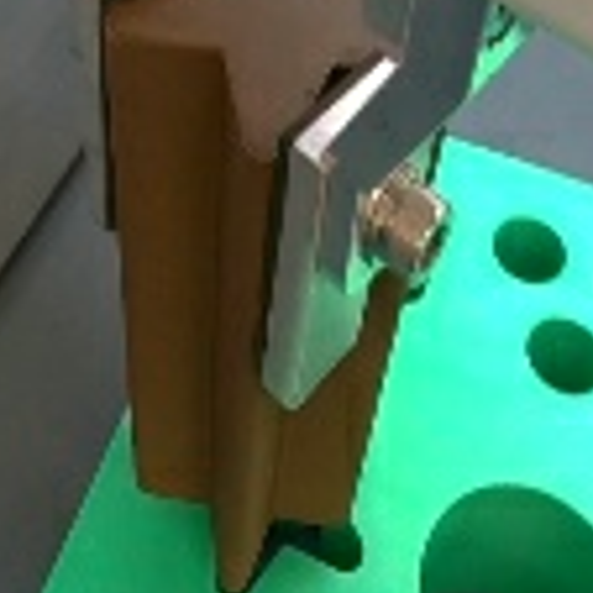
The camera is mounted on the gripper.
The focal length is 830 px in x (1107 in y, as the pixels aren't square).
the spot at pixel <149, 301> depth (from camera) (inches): 6.0
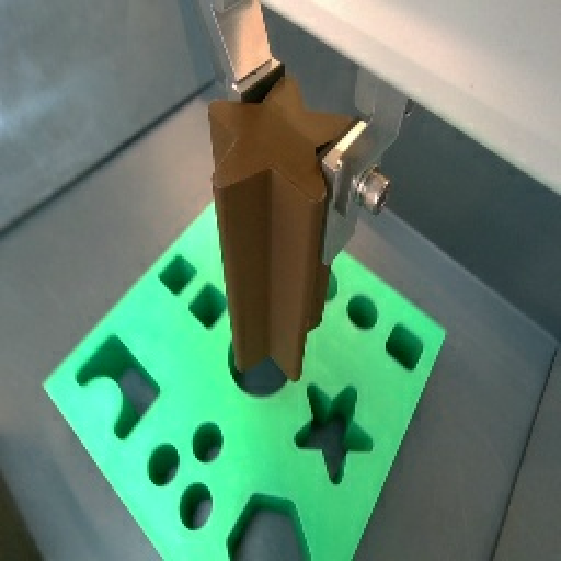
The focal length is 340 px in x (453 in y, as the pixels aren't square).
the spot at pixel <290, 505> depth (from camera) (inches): 9.3
